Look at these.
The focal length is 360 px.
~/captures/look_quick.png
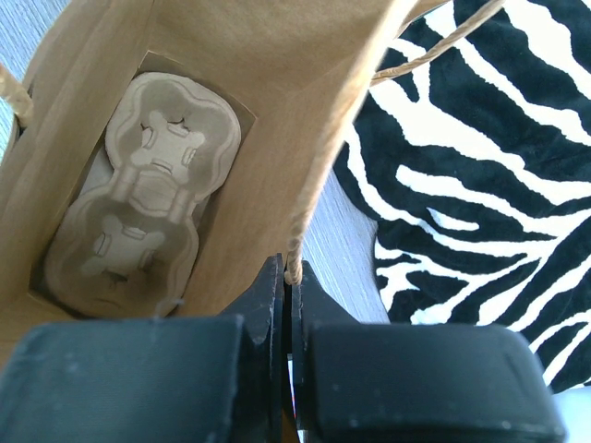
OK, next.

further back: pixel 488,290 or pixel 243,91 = Pixel 488,290.
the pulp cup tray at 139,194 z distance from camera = 10.4 inches.
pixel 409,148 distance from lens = 16.4 inches.
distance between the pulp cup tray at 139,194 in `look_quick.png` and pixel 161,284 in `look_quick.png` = 2.8 inches.
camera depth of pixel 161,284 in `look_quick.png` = 10.8 inches.
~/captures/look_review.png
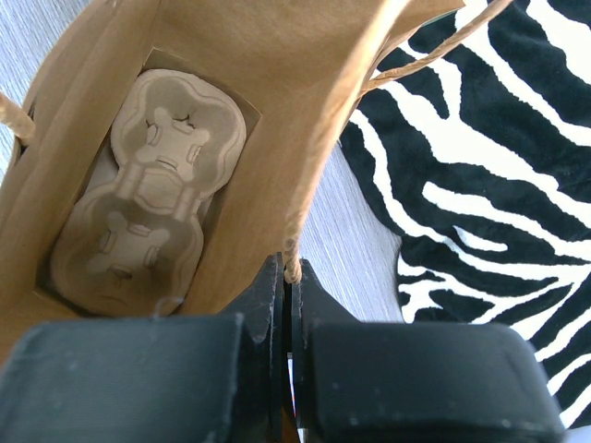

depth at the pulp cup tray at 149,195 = 10.2 inches.
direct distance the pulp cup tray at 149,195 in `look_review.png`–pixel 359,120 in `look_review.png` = 10.9 inches.
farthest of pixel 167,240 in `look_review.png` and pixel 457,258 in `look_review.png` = Pixel 457,258 in `look_review.png`.
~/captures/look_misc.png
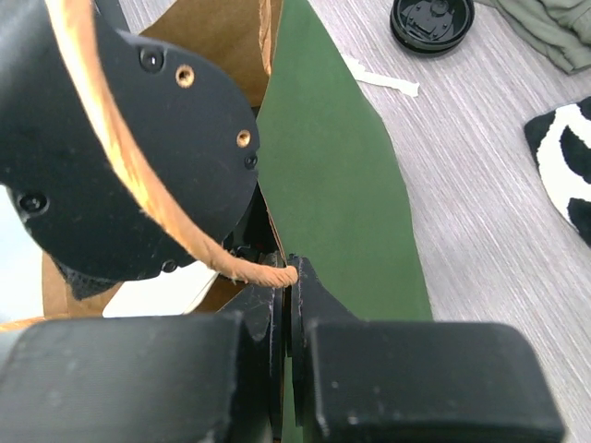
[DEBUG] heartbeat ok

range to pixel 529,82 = 15.8 inches.
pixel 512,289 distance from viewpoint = 14.2 inches.
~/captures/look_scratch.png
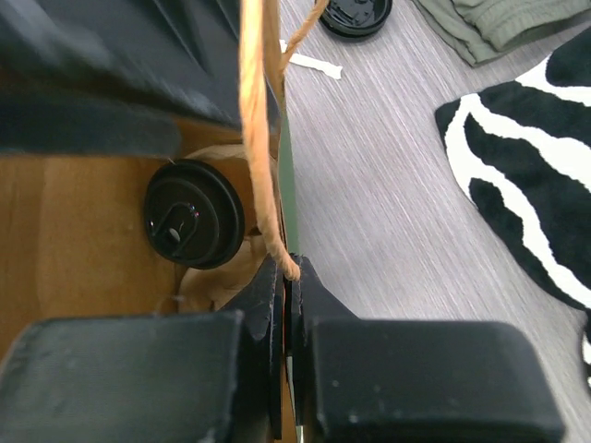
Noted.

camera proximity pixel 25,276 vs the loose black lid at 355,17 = Pixel 25,276.
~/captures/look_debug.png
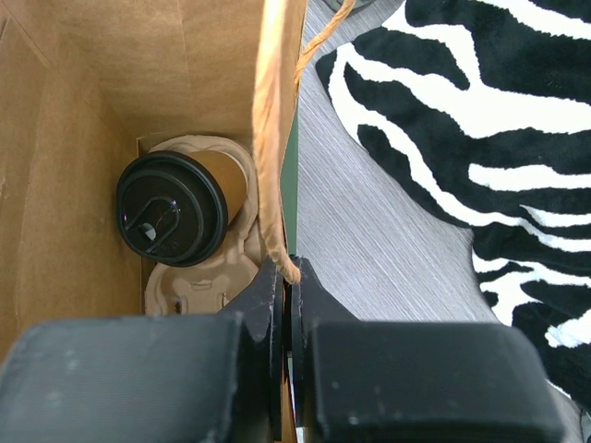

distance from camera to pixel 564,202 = 12.5 inches.
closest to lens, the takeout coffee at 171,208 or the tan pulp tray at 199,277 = The takeout coffee.
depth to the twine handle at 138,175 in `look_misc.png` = 3.0 inches.
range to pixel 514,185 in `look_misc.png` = 15.0 inches.
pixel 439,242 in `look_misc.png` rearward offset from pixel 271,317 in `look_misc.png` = 11.7 inches.
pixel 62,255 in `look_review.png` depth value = 9.6 inches.
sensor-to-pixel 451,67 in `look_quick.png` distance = 15.3 inches.
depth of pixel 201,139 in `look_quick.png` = 11.1 inches.
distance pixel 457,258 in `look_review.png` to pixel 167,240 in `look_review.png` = 13.5 inches.
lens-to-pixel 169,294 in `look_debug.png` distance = 9.4 inches.
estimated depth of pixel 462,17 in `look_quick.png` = 15.0 inches.
